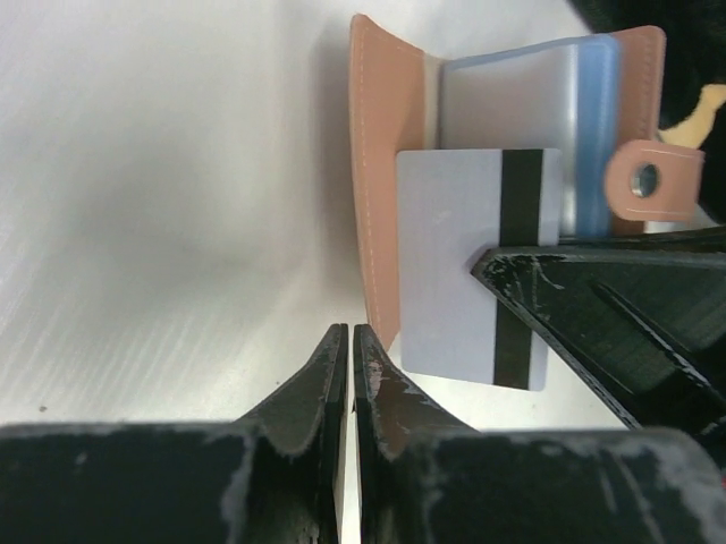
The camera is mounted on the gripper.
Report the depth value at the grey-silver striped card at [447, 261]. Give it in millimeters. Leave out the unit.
168

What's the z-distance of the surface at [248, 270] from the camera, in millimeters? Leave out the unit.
163

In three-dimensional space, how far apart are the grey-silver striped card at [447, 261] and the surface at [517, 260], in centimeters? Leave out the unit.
2.4

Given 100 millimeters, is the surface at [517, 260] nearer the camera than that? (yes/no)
no

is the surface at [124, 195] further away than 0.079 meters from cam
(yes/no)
yes

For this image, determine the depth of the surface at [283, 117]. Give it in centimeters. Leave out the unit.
16.1

